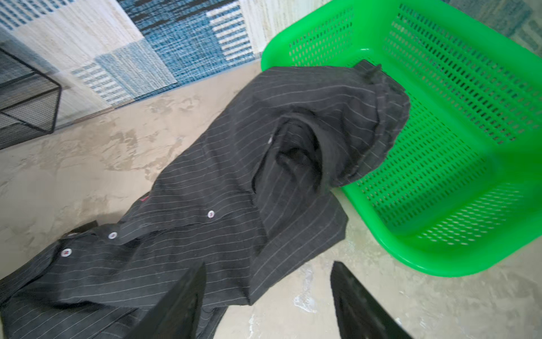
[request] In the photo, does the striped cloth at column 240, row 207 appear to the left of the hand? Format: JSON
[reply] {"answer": true}
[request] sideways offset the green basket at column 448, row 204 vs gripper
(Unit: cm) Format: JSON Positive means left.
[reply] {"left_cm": -25.5}
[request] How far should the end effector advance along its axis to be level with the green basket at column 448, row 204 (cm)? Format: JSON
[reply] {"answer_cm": 15.1}
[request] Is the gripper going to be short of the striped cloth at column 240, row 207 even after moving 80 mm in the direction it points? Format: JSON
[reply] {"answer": true}
